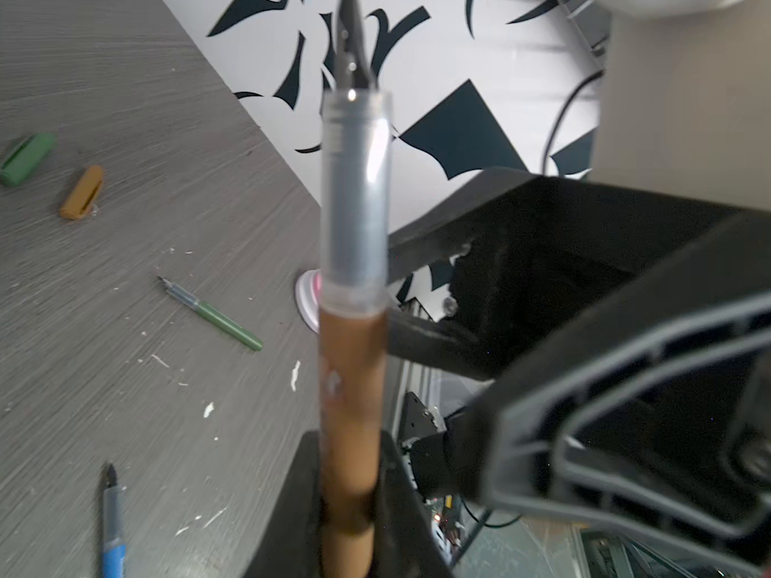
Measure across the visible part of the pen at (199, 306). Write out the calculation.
True size ≈ 11.4 cm
Opposite edges: (162, 282), (261, 347)
Size in pixels = sqrt((261 - 162)^2 + (347 - 282)^2) = 118 px
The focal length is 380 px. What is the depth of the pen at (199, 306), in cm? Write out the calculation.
Distance = focal length * true size / size in pixels = 380 * 11.4 / 118 = 36.7 cm
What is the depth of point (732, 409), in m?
0.072
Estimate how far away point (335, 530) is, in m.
0.068
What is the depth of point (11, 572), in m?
0.199
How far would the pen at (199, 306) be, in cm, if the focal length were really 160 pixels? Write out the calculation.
Distance = focal length * true size / size in pixels = 160 * 11.4 / 118 = 15.5 cm
